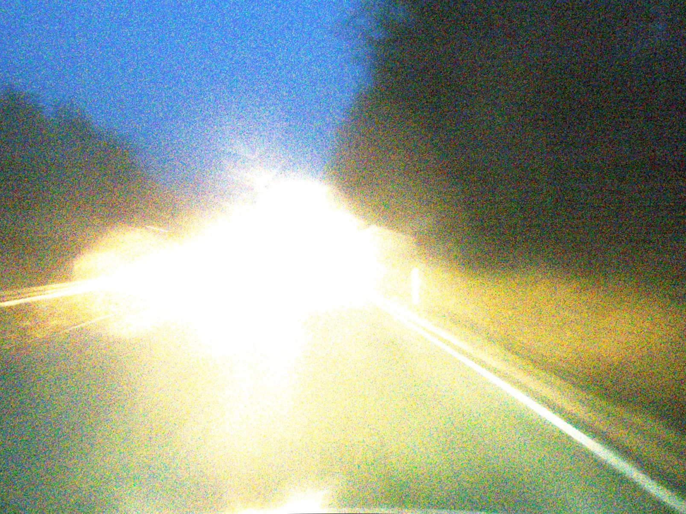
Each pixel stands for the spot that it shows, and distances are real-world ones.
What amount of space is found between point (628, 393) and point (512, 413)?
59.1 inches

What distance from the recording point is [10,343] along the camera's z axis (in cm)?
1119

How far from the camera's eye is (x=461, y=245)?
27.2 m

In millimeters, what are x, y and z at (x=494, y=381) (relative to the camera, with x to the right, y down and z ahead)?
(1898, 1481, 8686)

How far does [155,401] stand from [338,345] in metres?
5.08

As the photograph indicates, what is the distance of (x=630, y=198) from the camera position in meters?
15.3

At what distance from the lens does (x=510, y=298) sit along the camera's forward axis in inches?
635

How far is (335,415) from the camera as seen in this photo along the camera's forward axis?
22.1 feet

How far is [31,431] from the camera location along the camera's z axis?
593 cm

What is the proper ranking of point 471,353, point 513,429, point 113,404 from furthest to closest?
point 471,353 → point 113,404 → point 513,429

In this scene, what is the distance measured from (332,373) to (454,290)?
12.2m

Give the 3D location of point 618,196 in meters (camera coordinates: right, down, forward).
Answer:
(6.21, -1.30, 15.63)

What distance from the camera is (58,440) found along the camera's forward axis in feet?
18.6

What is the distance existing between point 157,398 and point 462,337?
6481 millimetres

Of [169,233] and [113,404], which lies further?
[169,233]

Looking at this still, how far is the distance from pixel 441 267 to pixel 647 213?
12.9 m

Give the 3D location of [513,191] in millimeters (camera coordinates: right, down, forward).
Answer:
(5118, -1866, 20776)

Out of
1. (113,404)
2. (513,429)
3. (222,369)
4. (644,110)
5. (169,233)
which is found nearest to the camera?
(513,429)

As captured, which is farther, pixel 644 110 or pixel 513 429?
pixel 644 110

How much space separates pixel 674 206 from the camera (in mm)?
12784

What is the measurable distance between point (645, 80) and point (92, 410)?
11418mm

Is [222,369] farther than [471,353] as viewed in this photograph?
No

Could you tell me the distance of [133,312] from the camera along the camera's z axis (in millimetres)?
17213
